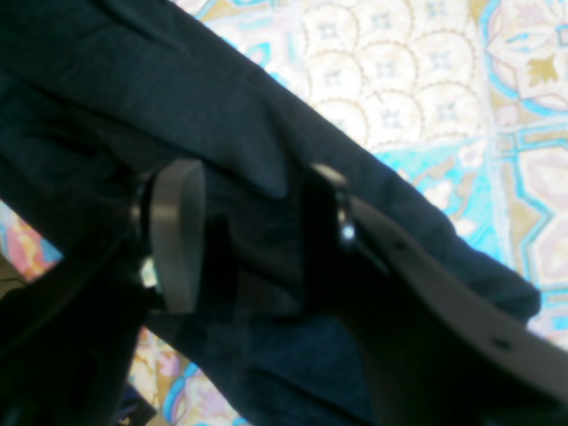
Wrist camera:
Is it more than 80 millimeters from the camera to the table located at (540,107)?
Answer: Yes
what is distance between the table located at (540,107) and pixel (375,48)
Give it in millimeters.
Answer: Looks like 89 millimeters.
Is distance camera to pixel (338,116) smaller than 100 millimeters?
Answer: No
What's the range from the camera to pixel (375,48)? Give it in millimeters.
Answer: Close to 198 millimeters.
